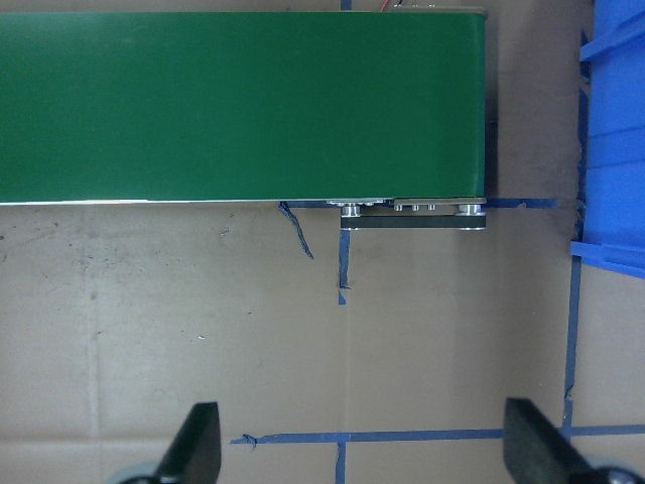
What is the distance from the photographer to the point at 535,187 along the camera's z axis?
1.532ft

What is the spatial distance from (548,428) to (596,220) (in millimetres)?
389

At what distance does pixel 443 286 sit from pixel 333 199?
0.162 metres

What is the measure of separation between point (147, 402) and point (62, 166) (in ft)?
0.791

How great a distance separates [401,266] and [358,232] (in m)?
0.056

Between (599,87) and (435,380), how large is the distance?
32.7 cm

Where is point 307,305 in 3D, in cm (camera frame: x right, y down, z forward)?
(-1.7, 6.3, 46.6)

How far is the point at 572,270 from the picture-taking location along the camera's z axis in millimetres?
477

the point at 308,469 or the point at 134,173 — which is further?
the point at 308,469

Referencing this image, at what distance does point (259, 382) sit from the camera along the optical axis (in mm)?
470

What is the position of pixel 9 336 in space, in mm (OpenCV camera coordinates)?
(-306, 92, 454)

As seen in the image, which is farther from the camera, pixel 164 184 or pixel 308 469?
pixel 308 469

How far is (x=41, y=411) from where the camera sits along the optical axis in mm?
462

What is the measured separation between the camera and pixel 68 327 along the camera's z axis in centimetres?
45.6

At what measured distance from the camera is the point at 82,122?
37.4cm

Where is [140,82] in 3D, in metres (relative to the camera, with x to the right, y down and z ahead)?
(-0.147, -0.128, 0.375)

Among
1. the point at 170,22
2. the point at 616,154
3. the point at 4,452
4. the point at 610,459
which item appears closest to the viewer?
the point at 170,22

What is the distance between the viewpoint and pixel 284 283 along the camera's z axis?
46.3 cm

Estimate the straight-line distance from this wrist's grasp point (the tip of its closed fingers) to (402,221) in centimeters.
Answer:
26.1

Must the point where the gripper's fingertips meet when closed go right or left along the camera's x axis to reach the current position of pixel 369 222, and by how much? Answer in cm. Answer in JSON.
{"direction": "right", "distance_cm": 2.8}

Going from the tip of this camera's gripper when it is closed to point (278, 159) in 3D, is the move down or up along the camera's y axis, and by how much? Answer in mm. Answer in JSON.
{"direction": "up", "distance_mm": 125}

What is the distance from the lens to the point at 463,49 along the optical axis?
38.5cm

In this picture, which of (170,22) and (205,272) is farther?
(205,272)

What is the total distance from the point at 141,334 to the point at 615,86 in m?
0.501

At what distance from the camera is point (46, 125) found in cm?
37.2

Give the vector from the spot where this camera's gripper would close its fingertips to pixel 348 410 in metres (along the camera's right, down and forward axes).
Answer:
(0.012, 0.114, 0.317)

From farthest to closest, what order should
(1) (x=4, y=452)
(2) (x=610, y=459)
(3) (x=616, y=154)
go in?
1. (2) (x=610, y=459)
2. (1) (x=4, y=452)
3. (3) (x=616, y=154)
